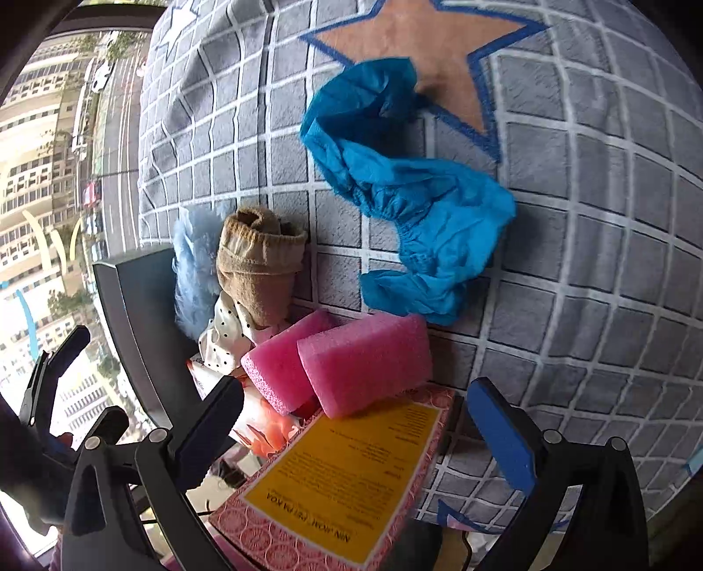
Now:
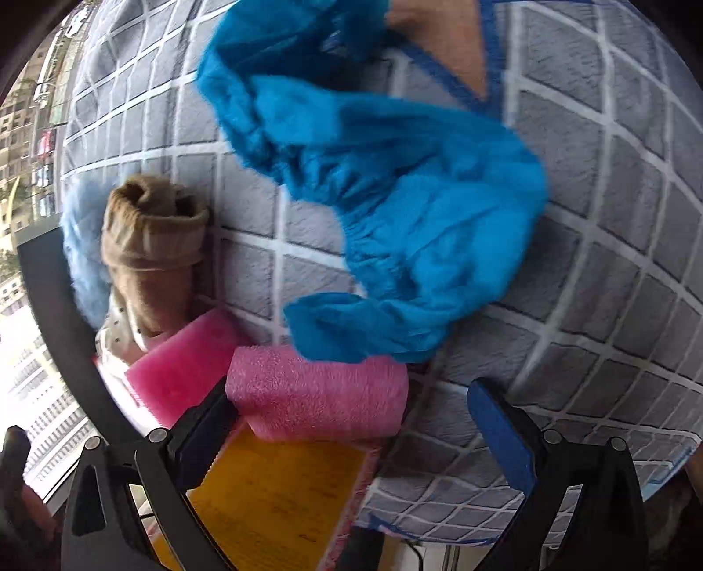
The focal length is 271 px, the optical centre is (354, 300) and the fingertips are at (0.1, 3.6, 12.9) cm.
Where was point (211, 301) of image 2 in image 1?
[308, 303]
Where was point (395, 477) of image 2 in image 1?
[462, 451]
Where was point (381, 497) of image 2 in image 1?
[450, 476]
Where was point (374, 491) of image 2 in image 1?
[444, 470]
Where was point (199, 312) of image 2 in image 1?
[299, 311]
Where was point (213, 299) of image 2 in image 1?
[309, 301]
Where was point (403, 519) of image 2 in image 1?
[470, 505]
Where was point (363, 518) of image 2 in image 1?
[433, 507]
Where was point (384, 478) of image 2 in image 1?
[451, 455]
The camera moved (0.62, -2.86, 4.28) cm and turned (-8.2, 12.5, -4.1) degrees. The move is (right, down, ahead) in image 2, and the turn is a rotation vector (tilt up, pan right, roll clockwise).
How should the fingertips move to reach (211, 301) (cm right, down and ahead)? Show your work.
Same point in image 1: (308, 303)
Lens distortion: noticeable, but triangulation still works here
Without the rotation = (308, 303) rotated by (8.2, -12.5, 4.1) degrees = (244, 257)
Parallax in y = 257 - 301 = -44 px
Pixels from centre = 257 - 300 = -43 px
Depth = (focal length * move down - pixels from centre * move ahead) / parallax = (271 * (-2.86) - (-43) * 4.28) / (-44) = (-775.06 - (-184.04)) / (-44) = -591.02 / (-44) = 13.4 cm
Right of the camera: about -7.8 cm
Down from the camera: about 0.1 cm
From the fingertips = (right, down, depth) - fingertips = (-7.8, 0.1, 13.4) - (0.1, 3.6, 12.9) = (-7.9, -3.5, 0.5) cm
If I closed now, would that point be between the fingertips? no
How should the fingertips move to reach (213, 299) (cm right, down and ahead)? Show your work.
Same point in image 1: (309, 301)
Lens distortion: noticeable, but triangulation still works here
Without the rotation = (309, 301) rotated by (8.2, -12.5, 4.1) degrees = (245, 255)
Parallax in y = 255 - 299 = -44 px
Pixels from centre = 255 - 300 = -45 px
Depth = (focal length * move down - pixels from centre * move ahead) / parallax = (271 * (-2.86) - (-45) * 4.28) / (-44) = (-775.06 - (-192.6)) / (-44) = -582.46 / (-44) = 13.2 cm
Right of the camera: about -7.6 cm
Down from the camera: about -0.1 cm
From the fingertips = (right, down, depth) - fingertips = (-7.6, -0.1, 13.2) - (0.1, 3.6, 12.9) = (-7.7, -3.7, 0.3) cm
If I closed now, would that point be between the fingertips? no
